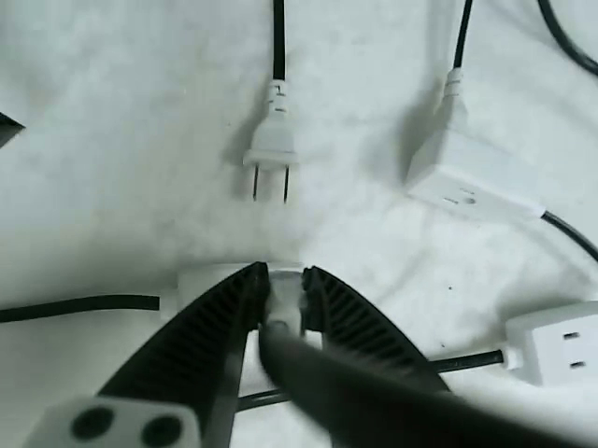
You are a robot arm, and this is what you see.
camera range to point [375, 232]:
191 millimetres.
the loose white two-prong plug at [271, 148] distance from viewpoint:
177 millimetres.
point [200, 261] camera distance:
177 millimetres.
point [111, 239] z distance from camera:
173 millimetres.
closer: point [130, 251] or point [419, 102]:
Point [130, 251].
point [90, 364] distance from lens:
166 millimetres.
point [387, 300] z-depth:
188 millimetres.
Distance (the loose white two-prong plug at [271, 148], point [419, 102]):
78 millimetres.
